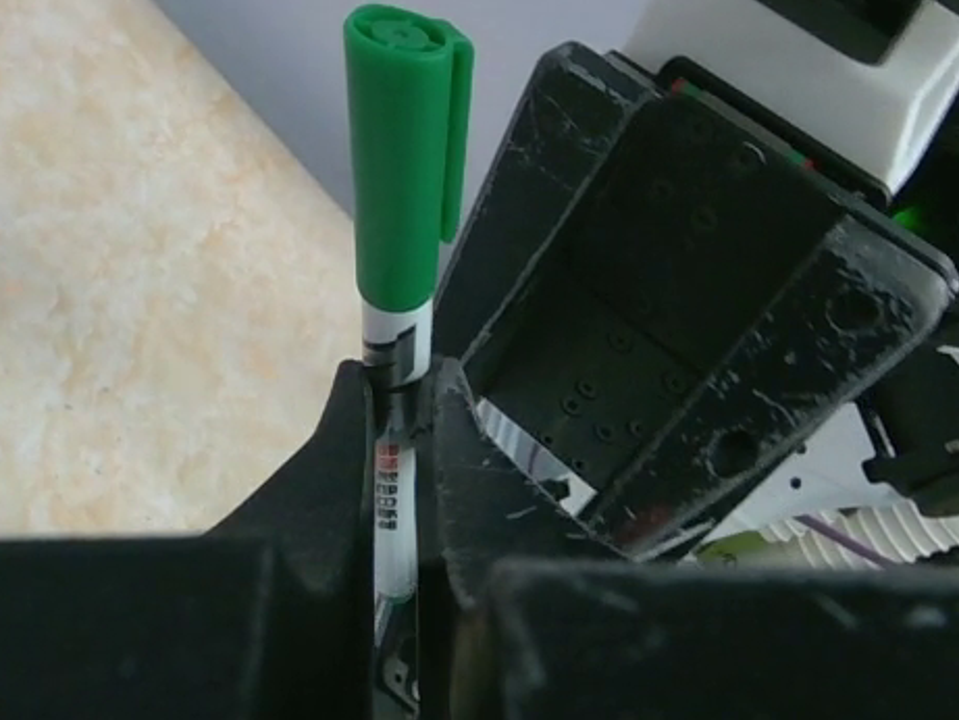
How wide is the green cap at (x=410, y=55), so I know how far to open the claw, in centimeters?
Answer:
1.4 centimeters.
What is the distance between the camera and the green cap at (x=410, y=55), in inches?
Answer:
3.7 inches.
